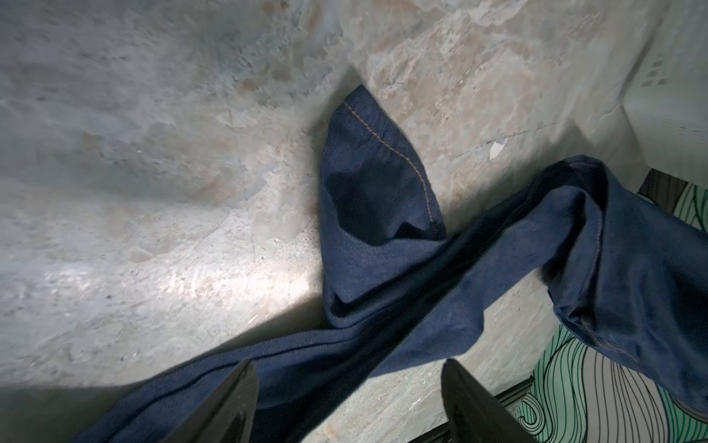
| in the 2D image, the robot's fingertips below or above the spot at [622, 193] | Below. |
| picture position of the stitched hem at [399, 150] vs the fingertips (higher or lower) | Higher. |
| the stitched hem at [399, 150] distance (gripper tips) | 4.9 inches. |
